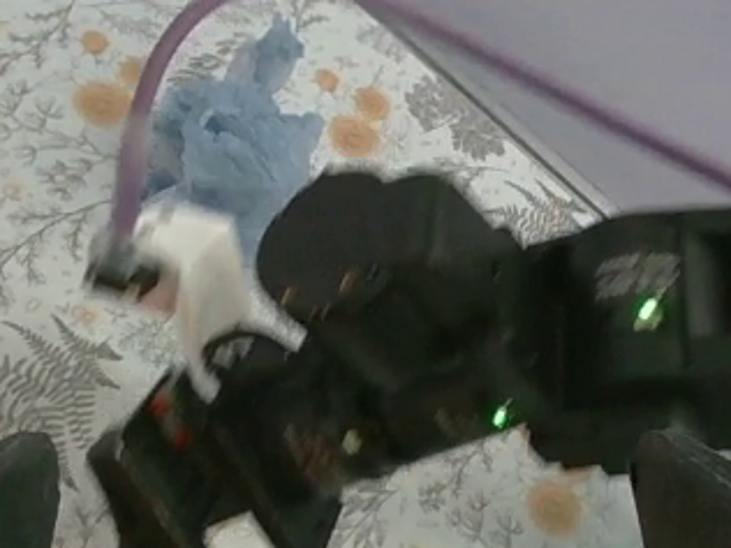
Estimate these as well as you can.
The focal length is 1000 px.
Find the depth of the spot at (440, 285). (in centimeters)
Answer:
30.4 centimeters
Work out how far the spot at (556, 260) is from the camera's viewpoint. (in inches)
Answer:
13.7 inches
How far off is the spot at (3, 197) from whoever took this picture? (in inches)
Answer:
24.2 inches
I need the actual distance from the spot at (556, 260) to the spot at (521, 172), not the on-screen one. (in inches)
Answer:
17.6 inches
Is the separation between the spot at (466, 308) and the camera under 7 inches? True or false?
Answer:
false
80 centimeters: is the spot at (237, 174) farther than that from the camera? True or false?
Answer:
false
